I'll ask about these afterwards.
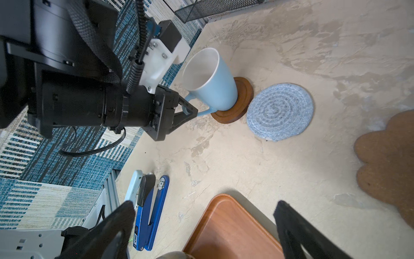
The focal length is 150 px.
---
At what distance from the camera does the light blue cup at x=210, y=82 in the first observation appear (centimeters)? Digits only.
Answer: 24.7
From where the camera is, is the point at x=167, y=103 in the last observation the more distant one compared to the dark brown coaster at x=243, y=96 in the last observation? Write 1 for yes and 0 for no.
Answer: 0
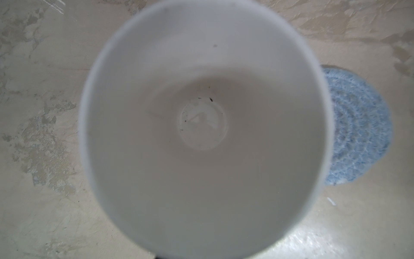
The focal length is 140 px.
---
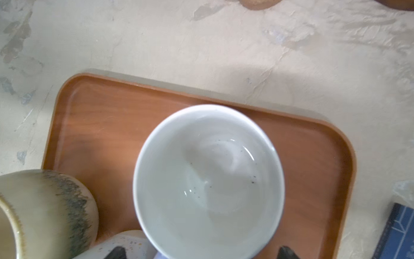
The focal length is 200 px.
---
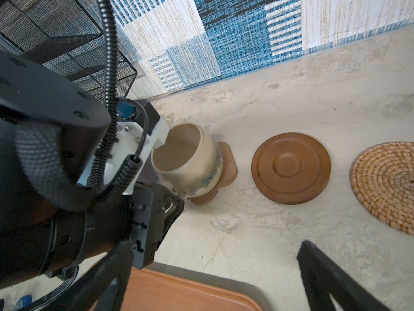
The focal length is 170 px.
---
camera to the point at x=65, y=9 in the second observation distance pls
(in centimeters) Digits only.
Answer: 19.7
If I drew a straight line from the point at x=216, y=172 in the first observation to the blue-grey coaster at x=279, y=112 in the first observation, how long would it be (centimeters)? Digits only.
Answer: 15.8
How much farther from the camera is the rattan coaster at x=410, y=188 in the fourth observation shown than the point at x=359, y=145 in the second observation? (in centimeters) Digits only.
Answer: 4.9
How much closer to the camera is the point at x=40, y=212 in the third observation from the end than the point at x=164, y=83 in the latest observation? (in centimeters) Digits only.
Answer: 36.9
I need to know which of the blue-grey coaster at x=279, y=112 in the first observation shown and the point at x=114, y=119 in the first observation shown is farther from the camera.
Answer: blue-grey coaster at x=279, y=112 in the first observation shown
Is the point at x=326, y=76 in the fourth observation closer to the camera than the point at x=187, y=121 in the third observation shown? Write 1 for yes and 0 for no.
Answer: 0
